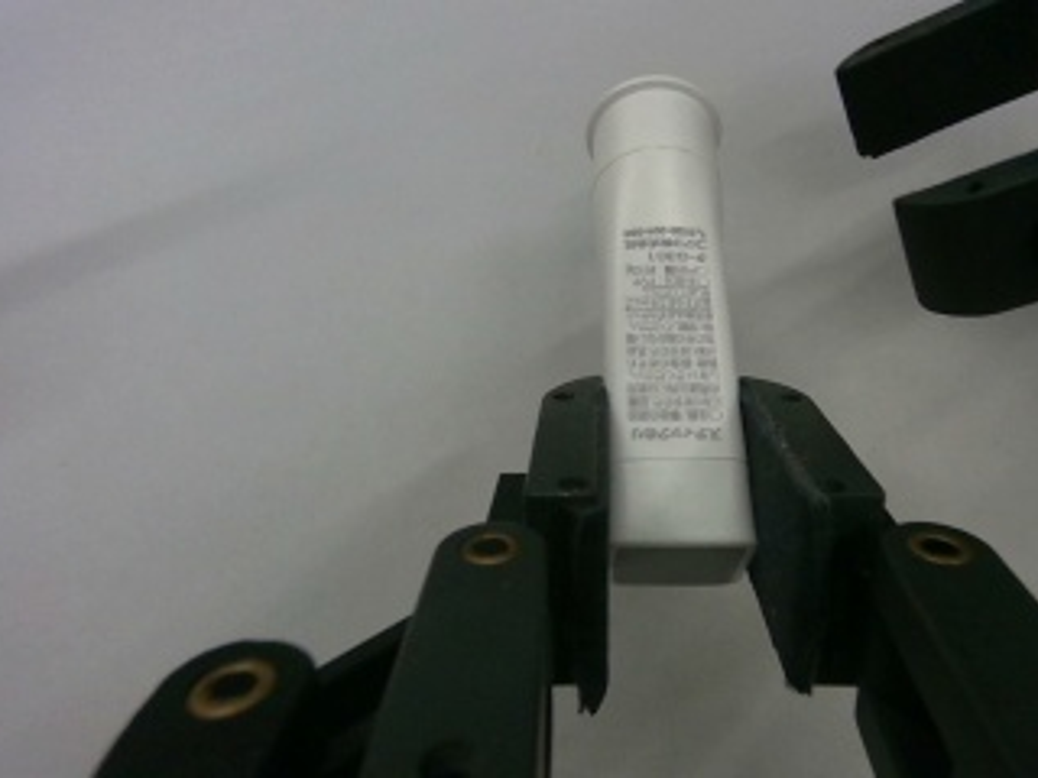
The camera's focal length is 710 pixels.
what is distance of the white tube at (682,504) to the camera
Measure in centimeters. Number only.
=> 8.0
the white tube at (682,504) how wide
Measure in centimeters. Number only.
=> 1.6
